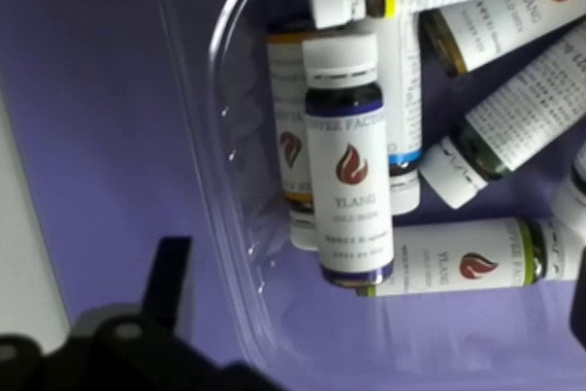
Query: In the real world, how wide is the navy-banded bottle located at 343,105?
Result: A grasp on the navy-banded bottle located at 343,105 requires a jaw opening of about 23 mm.
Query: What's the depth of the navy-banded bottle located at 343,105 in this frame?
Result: In camera coordinates, the navy-banded bottle located at 343,105 has a depth of 206 mm.
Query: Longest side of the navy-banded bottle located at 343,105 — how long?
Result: The physical length of the navy-banded bottle located at 343,105 comes to roughly 81 mm.
